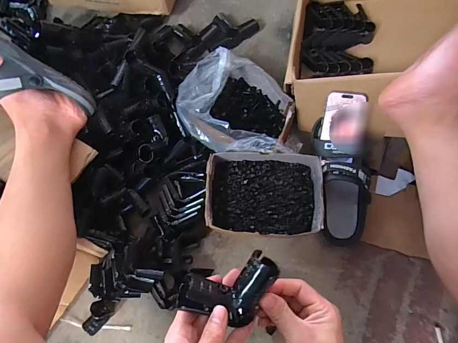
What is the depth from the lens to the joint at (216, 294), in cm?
33.9
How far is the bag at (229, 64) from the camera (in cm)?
63.6
